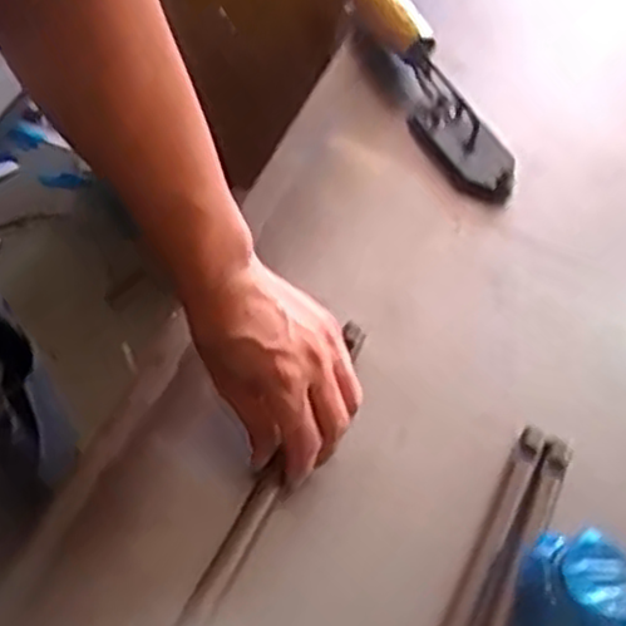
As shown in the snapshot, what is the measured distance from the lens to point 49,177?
5.801 ft

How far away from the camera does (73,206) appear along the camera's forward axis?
1582mm

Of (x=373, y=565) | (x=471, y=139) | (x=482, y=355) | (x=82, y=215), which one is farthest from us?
(x=82, y=215)

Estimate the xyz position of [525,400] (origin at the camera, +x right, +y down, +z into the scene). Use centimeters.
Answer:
(15.3, 6.5, 65.8)

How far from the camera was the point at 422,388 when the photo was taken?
26.06 inches

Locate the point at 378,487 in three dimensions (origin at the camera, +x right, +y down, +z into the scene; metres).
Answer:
(0.045, 0.125, 0.628)

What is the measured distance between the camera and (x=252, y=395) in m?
0.571

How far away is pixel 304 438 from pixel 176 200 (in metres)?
0.169

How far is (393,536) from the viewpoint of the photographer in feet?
1.998

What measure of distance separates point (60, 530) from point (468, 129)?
47.1 centimetres

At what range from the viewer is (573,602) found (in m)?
0.541

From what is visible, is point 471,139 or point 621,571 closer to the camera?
point 621,571

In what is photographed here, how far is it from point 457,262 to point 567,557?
0.254 metres

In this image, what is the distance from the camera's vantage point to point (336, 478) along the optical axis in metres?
0.632

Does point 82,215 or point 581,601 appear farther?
point 82,215

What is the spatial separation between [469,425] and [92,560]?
0.284m

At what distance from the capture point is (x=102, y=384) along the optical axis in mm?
1559

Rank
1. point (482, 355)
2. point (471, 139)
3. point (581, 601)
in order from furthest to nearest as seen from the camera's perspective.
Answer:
point (471, 139), point (482, 355), point (581, 601)

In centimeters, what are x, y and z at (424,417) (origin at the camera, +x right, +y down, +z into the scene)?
(8.0, 7.7, 65.4)

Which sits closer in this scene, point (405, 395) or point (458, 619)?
point (458, 619)

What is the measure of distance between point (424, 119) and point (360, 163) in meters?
0.078

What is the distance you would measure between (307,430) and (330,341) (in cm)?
6.1

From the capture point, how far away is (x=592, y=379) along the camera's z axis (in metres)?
0.678
